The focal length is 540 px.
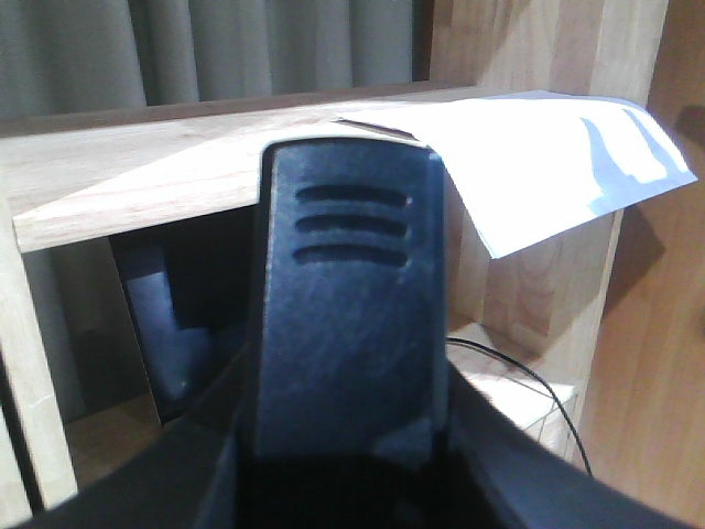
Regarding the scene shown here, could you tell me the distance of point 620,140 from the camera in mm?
490

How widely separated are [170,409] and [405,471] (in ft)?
1.870

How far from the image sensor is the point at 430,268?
89mm

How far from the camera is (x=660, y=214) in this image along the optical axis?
22.89 inches

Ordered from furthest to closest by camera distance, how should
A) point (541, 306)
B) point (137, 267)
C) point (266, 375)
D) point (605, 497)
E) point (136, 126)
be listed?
point (541, 306) > point (137, 267) > point (136, 126) > point (266, 375) > point (605, 497)

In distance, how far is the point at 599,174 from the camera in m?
0.453

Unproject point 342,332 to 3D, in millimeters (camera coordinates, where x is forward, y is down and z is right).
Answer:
(83, 14, 0)

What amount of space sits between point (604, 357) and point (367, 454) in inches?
26.84

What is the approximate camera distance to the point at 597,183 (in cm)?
44.8

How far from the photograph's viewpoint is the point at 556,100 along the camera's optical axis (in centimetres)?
52.5

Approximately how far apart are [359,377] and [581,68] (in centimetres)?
59.7

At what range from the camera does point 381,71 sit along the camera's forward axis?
742 mm

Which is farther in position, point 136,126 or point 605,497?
point 136,126

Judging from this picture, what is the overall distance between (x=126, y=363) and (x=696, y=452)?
2.192ft

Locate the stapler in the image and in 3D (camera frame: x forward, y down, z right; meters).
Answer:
(347,310), at (0.084, 0.011, 0.001)

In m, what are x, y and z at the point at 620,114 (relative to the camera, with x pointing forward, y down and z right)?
(0.515, -0.118, 0.263)

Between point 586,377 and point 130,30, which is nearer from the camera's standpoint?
point 130,30

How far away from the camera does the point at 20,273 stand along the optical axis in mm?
256
